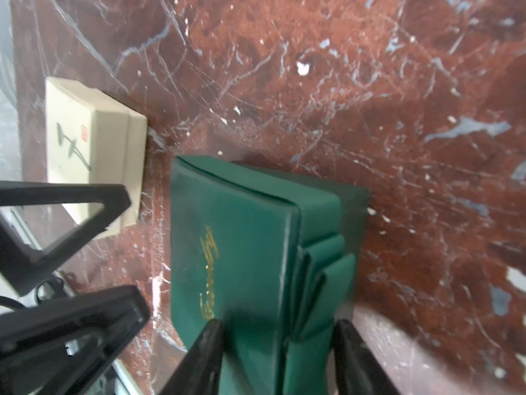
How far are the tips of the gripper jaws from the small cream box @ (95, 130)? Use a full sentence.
From the end effector fingertips to the small cream box @ (95, 130) it is 15.4 centimeters.

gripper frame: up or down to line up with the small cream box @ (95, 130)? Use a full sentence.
In gripper coordinates, the vertical direction toward the small cream box @ (95, 130) is up.

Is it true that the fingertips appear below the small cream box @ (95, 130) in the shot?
Yes.

